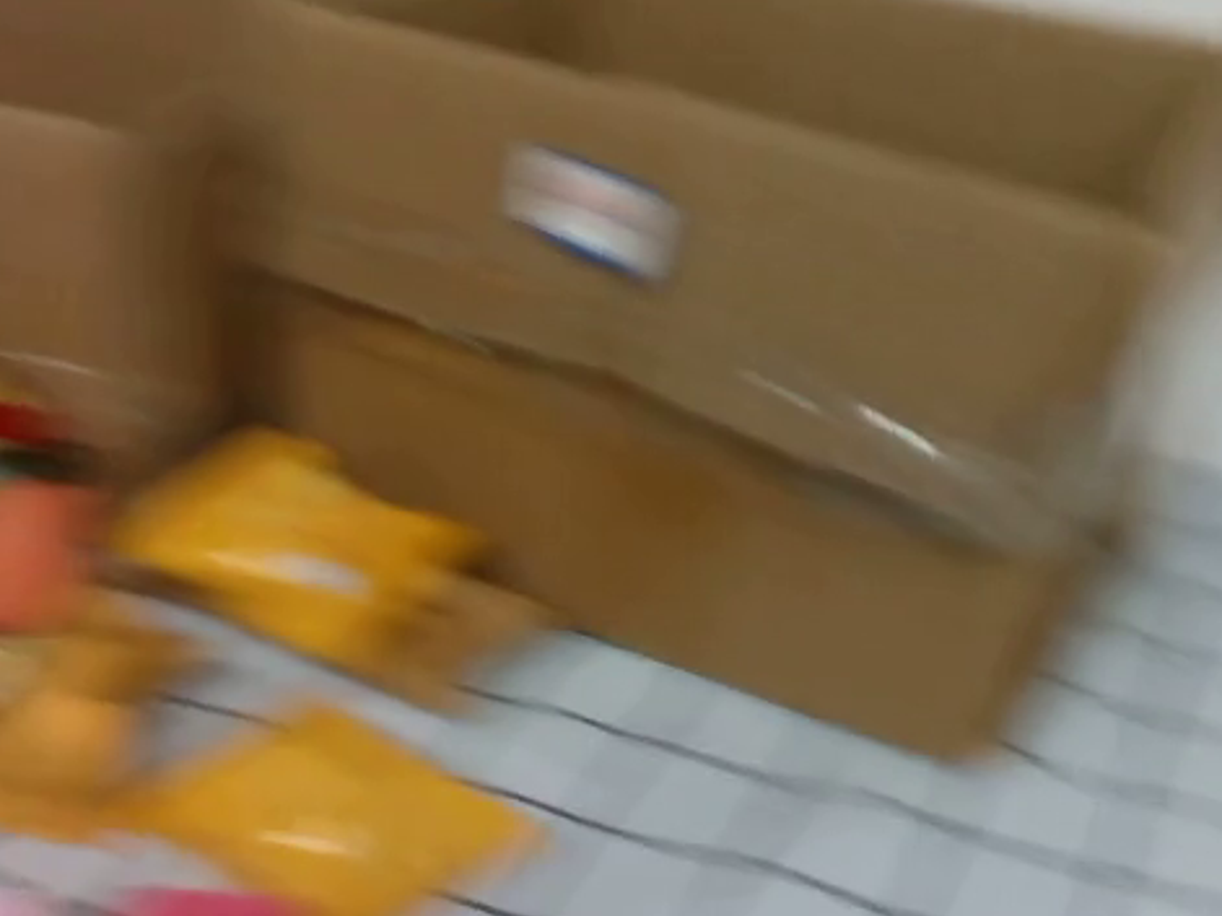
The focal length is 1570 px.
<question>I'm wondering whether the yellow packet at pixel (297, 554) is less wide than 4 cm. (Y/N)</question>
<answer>N</answer>
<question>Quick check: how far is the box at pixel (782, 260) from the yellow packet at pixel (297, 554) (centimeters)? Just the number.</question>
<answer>17.2</answer>
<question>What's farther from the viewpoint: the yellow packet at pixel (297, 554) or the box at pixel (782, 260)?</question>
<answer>yellow packet</answer>
